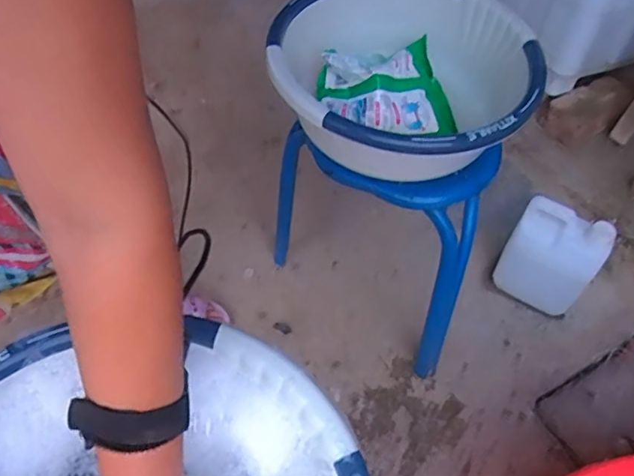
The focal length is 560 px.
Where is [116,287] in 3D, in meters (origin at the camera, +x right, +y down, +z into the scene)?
(-0.099, 0.024, 0.279)

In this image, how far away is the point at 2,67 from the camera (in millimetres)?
213

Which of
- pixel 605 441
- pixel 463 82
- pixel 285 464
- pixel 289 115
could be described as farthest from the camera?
pixel 289 115

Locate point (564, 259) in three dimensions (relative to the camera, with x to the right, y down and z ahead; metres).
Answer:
(0.431, 0.037, 0.966)

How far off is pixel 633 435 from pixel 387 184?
2.172 ft

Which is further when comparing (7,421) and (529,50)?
(529,50)

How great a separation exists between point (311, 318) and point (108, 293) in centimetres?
80.9

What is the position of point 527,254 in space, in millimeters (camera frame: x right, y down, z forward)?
(384, 30, 1017)

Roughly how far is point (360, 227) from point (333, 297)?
174 millimetres

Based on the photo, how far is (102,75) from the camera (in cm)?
22.9

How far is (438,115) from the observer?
76.0 cm

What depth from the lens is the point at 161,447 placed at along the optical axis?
1.102 ft

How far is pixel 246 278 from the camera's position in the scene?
3.876 feet

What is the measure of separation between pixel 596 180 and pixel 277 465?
44.00 inches

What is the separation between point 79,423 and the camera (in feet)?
1.061

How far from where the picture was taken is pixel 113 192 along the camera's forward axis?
25.2 cm

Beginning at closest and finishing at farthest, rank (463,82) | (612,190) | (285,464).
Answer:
1. (285,464)
2. (463,82)
3. (612,190)

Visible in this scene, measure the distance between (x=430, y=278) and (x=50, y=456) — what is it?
0.795 meters

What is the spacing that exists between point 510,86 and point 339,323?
0.533 metres

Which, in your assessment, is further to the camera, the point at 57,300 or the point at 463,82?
the point at 57,300

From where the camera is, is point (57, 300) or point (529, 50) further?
point (57, 300)

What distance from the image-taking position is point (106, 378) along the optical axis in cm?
30.8

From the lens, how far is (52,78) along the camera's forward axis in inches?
8.61
